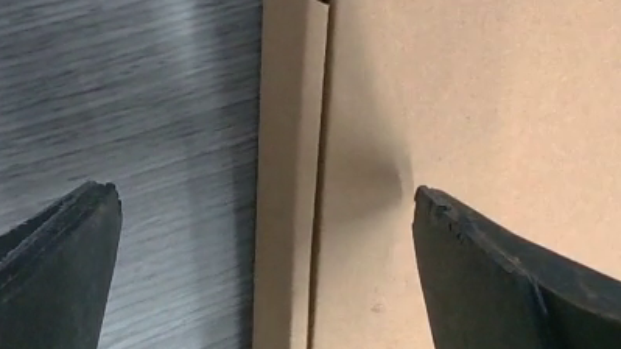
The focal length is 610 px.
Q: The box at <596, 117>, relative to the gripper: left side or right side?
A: Easy: right.
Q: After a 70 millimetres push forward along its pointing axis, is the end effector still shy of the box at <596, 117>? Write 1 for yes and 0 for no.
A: 0
